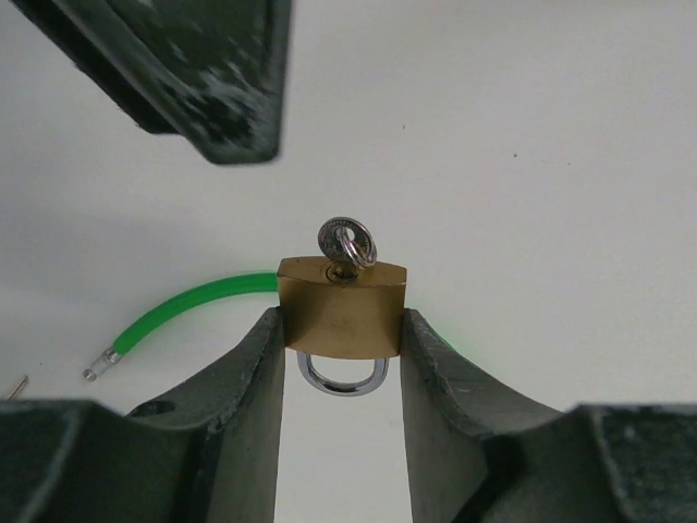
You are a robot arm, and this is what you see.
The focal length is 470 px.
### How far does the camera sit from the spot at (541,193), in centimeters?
25.3cm.

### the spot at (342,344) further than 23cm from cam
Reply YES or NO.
NO.

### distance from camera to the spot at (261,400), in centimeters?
9.1cm.

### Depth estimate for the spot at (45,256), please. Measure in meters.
0.329m.

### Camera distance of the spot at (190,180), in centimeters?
30.3cm.

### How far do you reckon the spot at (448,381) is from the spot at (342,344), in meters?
0.056m.

